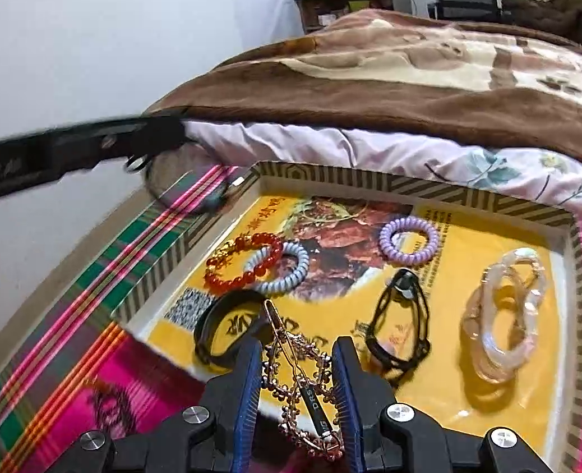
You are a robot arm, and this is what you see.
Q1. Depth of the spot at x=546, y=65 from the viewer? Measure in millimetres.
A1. ~793 mm

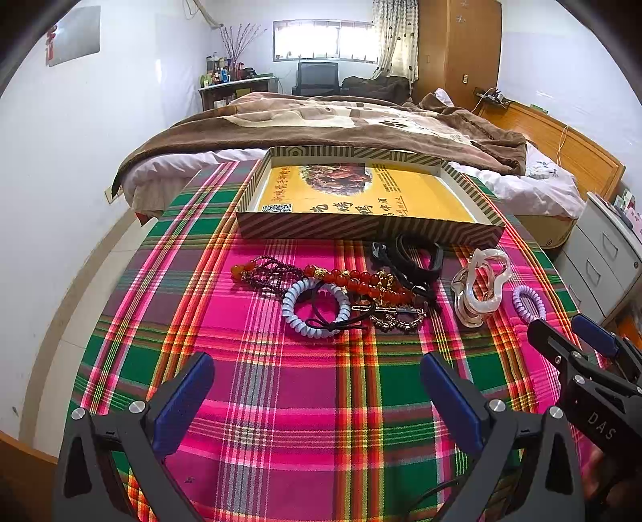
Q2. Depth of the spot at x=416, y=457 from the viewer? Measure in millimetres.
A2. ~119 mm

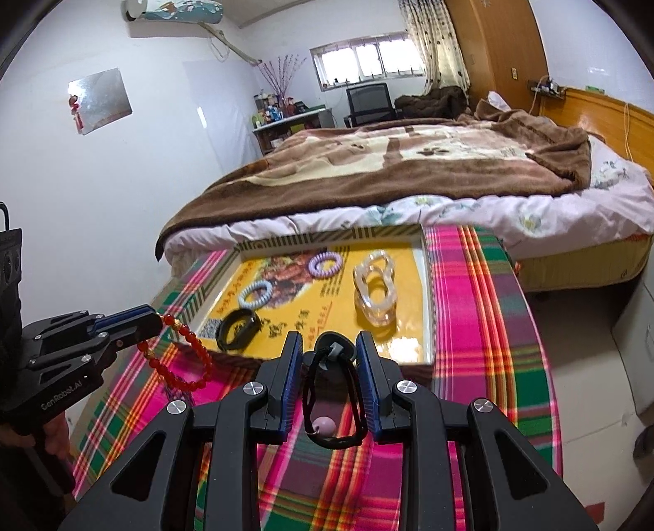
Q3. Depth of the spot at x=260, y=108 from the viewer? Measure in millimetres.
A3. ~2349 mm

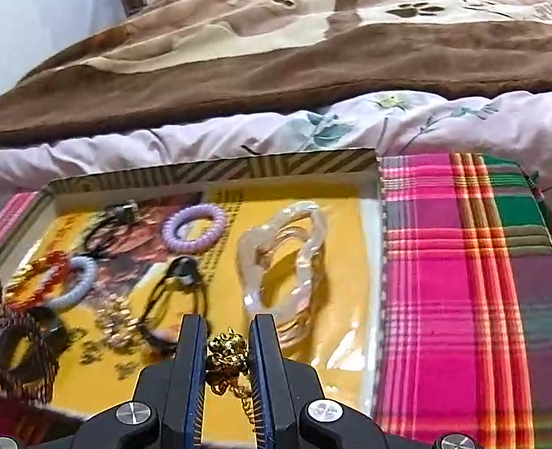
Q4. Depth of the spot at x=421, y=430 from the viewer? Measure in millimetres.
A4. ~187 mm

